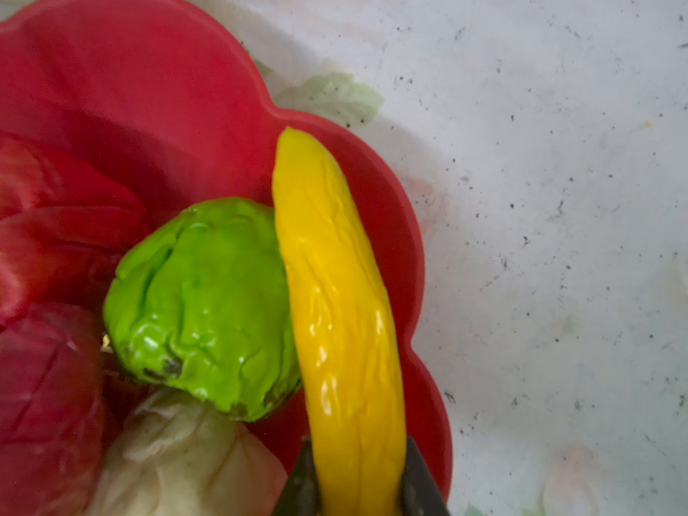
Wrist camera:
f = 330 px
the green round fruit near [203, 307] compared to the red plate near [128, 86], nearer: the green round fruit
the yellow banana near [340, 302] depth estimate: 0.073 metres
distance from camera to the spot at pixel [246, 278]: 0.094 metres
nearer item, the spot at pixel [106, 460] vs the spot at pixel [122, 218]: the spot at pixel [106, 460]
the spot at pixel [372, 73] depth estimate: 0.168 metres
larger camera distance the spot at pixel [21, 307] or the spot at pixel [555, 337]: the spot at pixel [555, 337]
